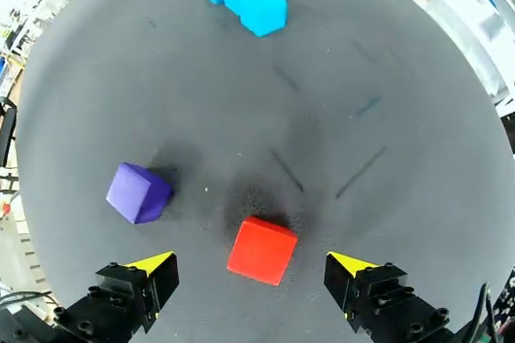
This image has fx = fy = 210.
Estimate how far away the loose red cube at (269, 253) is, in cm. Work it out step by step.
True size ≈ 3.0 cm
Edges: (235, 241), (290, 260)
Size in pixels = √((290 − 235)² + (260 − 241)²) = 58 px
Distance from the camera = focal length × true size ÷ size in pixels = 210 × 3.0 ÷ 58 = 10.9 cm
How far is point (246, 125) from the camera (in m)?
0.139
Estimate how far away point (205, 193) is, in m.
0.136
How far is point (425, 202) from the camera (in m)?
0.126
